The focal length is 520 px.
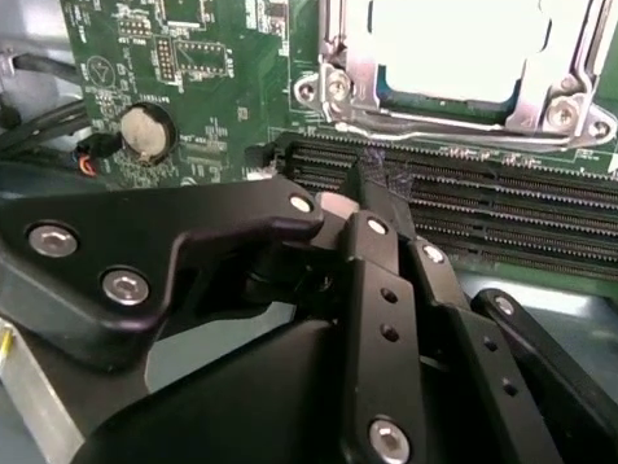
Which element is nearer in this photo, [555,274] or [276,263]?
[276,263]

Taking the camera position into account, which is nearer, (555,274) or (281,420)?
(281,420)

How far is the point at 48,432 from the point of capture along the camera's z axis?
0.218 feet

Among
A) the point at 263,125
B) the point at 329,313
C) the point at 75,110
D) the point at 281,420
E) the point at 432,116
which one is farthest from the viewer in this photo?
the point at 75,110

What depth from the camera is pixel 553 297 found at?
0.611 ft

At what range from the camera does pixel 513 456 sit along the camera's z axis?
68 mm

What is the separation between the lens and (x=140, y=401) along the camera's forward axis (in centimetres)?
6.4

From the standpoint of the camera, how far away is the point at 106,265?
7.4cm

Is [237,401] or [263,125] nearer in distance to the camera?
[237,401]

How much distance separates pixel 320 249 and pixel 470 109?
0.259 ft

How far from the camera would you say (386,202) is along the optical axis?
135 mm

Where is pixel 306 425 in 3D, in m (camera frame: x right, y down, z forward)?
(0.000, 0.026, 0.069)

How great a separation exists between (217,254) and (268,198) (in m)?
0.019

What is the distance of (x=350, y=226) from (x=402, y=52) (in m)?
0.068

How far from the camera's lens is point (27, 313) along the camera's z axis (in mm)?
69

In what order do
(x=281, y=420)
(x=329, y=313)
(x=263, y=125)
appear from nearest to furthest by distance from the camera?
1. (x=281, y=420)
2. (x=329, y=313)
3. (x=263, y=125)

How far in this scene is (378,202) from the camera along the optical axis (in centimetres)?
13.3

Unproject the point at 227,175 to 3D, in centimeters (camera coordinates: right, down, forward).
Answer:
(-3.2, -2.3, 20.8)

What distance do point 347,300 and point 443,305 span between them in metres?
0.023

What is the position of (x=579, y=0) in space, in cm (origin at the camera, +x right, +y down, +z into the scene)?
(7.2, -6.1, 13.2)

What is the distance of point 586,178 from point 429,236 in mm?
56

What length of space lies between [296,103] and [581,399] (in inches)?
5.05

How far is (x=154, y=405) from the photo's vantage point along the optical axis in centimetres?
6.3
